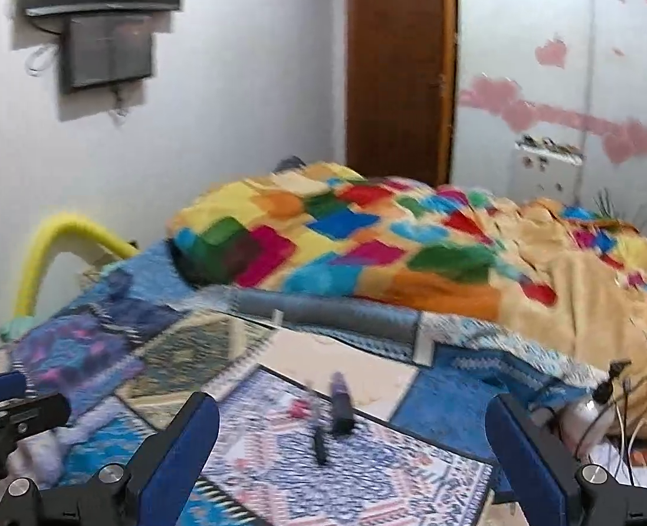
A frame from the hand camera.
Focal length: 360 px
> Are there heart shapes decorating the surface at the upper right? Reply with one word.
Yes
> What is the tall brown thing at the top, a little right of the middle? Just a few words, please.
A wooden door
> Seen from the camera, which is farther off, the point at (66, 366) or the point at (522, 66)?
The point at (522, 66).
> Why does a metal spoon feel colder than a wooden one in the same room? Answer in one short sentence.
Metal conducts heat away from your hand faster than wood does.
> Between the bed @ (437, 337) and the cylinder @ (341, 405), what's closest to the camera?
The cylinder.
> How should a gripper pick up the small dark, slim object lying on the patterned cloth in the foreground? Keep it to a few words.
Gently pinch it across its narrow sides
